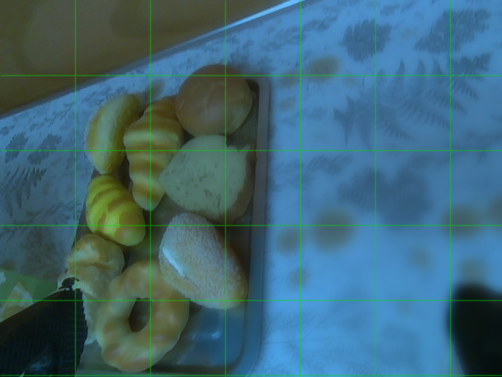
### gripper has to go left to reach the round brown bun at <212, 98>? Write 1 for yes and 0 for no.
1

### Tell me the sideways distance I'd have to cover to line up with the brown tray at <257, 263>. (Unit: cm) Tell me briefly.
Close to 0.6 centimeters to the left.

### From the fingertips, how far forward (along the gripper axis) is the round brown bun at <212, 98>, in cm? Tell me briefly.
35.4 centimeters forward.

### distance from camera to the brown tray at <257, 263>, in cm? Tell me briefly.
The camera is 35.9 centimeters from the brown tray at <257, 263>.

